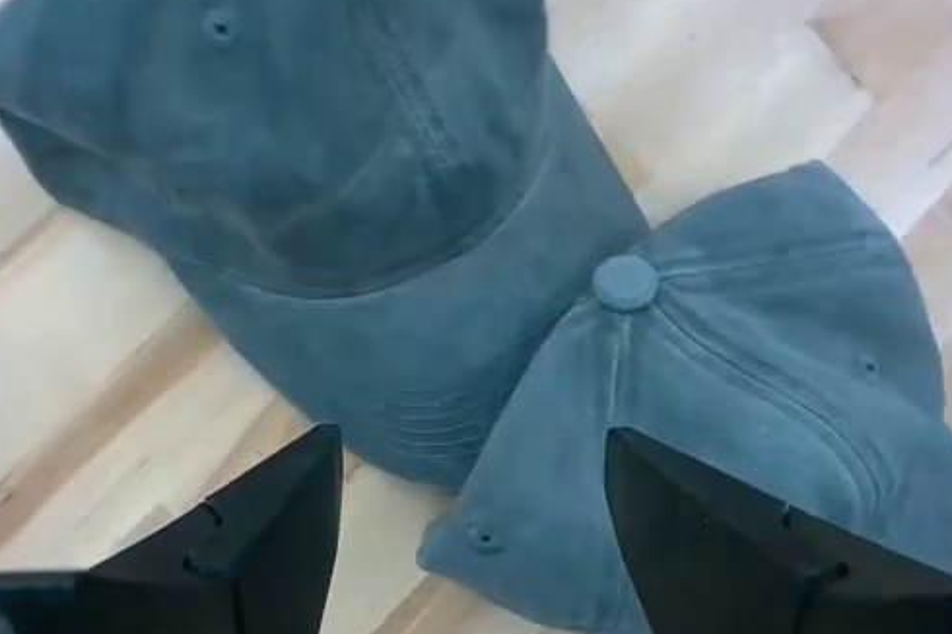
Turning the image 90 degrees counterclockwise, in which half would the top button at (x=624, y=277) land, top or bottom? Top.
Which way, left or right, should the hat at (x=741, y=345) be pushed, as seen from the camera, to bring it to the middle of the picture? Left.
